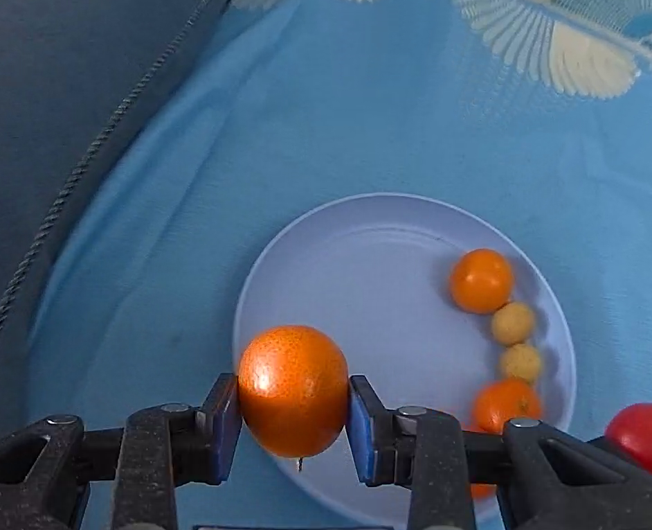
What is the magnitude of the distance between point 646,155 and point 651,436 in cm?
37.2

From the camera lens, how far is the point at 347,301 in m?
0.292

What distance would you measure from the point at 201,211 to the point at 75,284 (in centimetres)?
9.1

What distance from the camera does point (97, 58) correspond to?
0.263 meters

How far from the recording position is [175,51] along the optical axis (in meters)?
0.358

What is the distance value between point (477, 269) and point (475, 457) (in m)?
0.205

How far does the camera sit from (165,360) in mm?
265

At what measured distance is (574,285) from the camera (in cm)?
33.4

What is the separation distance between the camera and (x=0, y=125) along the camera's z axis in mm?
197

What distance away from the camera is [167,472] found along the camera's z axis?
0.078 metres

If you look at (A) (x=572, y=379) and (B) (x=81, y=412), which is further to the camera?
(A) (x=572, y=379)

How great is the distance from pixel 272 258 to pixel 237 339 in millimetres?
52

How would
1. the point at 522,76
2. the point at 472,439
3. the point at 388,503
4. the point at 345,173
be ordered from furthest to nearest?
the point at 522,76 > the point at 345,173 > the point at 388,503 > the point at 472,439

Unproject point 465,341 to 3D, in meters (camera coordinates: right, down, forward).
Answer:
(0.082, 0.044, 0.292)

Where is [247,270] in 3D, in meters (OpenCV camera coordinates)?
(-0.046, 0.003, 0.302)

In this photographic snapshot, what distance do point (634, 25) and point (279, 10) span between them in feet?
1.386

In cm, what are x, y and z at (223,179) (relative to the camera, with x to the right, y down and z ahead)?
(-6.7, -5.6, 33.3)

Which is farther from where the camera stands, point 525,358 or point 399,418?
point 525,358

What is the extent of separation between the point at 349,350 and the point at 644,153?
0.362 metres

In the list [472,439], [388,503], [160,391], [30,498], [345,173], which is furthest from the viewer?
[345,173]

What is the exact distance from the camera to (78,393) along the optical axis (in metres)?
0.247

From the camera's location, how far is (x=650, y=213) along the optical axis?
38.1 cm

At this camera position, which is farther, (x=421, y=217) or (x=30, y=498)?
(x=421, y=217)
